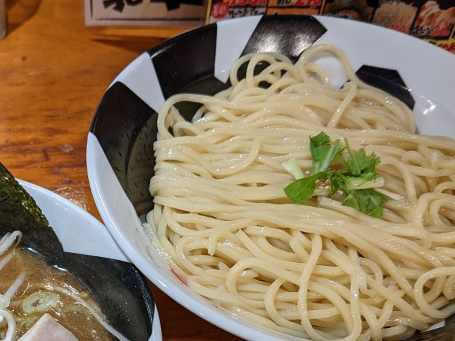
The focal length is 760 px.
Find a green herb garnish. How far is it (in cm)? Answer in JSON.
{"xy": [339, 175], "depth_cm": 38.3}
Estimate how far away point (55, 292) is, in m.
0.377
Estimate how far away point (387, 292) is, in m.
0.370
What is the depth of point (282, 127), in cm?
43.5
